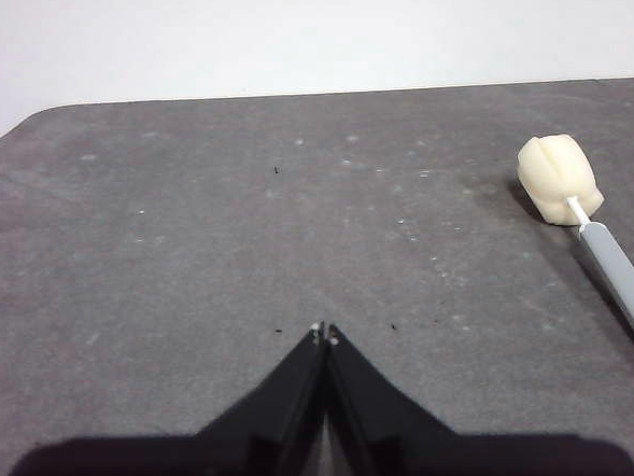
The spot at (388, 259) is more remote from the camera than the spot at (397, 457) by 31 cm.
The cup brush near (580, 205) is more remote from the camera than the spot at (585, 295) by 6 cm.
The spot at (159, 166) is more remote from the camera than the spot at (540, 209) by 12 cm.
The spot at (365, 206) is more remote from the camera than the spot at (605, 288) by 11 cm.
